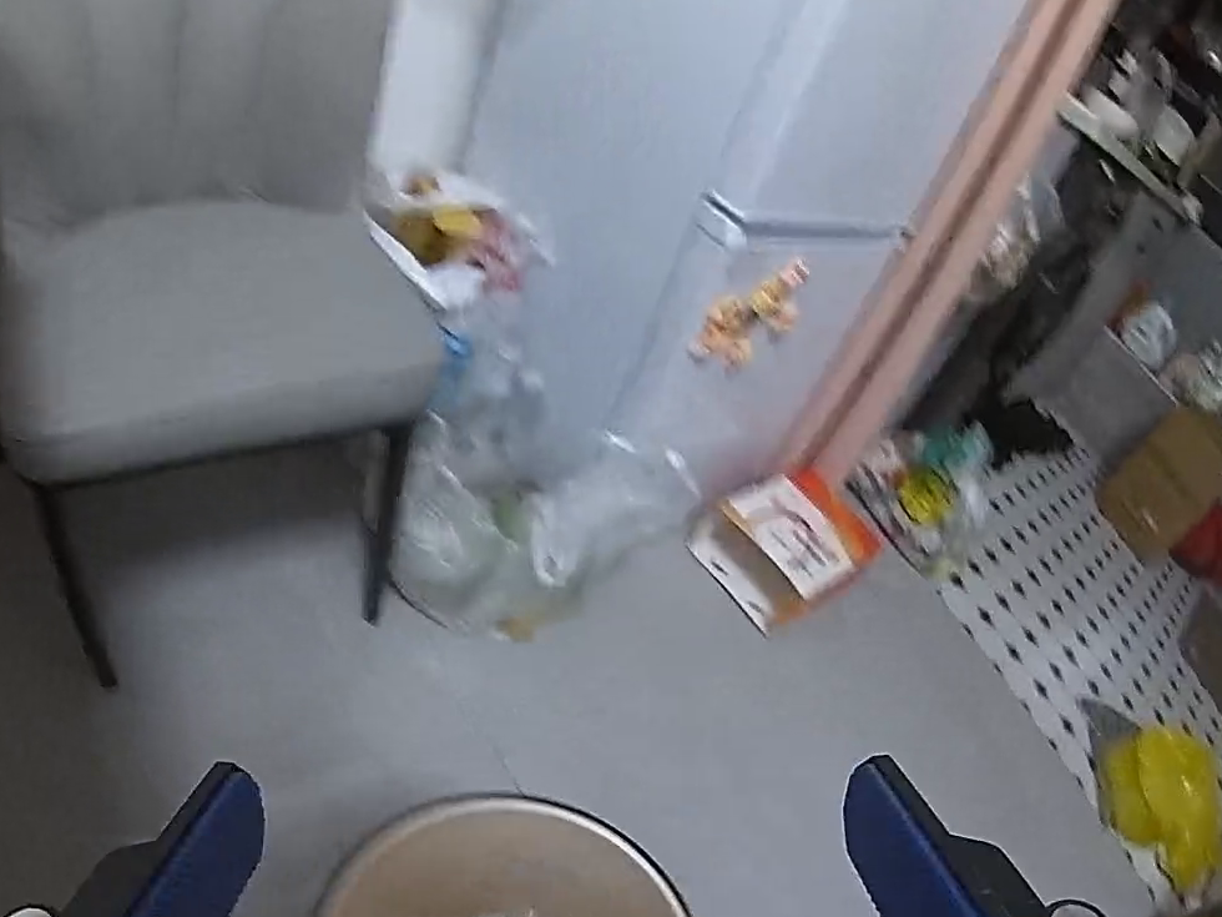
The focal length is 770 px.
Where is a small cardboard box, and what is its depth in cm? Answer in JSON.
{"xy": [782, 543], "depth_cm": 117.5}
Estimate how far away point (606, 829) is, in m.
0.466
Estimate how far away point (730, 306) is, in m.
0.873
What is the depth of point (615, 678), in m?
1.063
